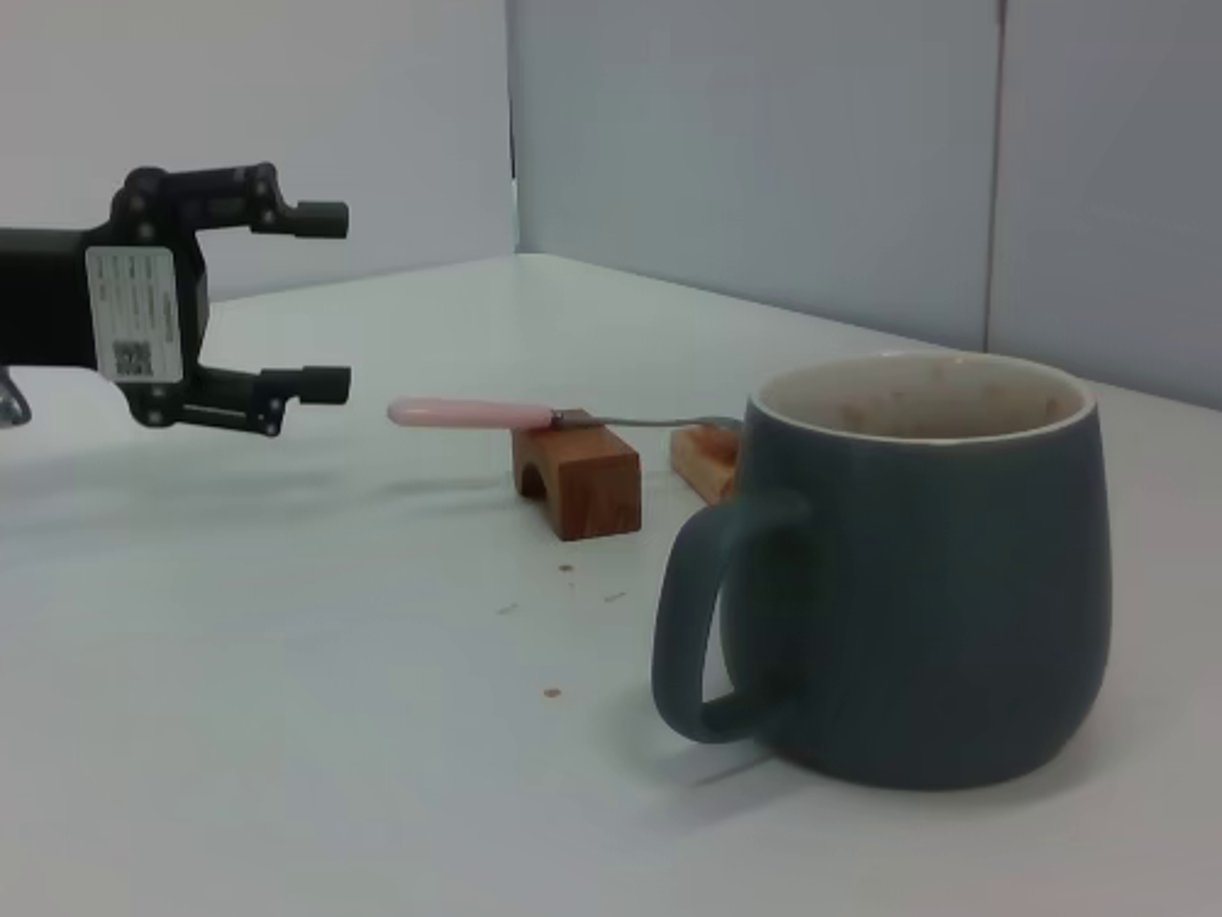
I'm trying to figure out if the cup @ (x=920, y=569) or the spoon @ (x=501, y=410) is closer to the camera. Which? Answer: The cup
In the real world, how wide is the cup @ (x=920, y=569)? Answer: About 105 mm
